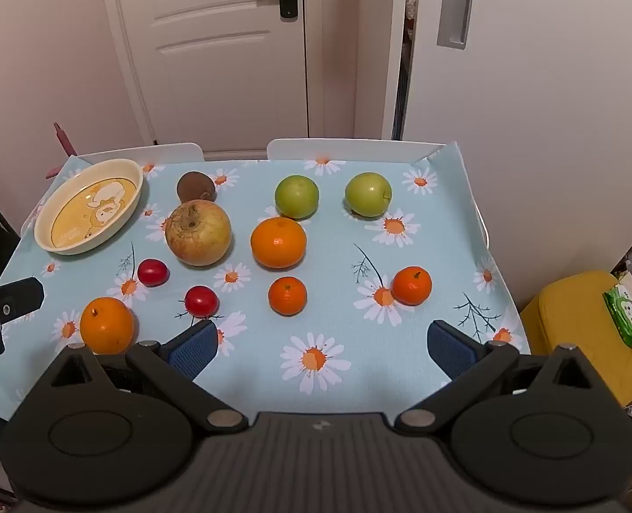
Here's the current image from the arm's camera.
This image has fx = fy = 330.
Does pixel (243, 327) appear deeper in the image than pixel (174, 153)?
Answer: No.
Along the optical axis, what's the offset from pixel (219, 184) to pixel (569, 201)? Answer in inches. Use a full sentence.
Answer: The distance from the camera to pixel (569, 201) minus the distance to pixel (219, 184) comes out to 5.1 inches.
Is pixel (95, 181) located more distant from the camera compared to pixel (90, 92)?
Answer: No.
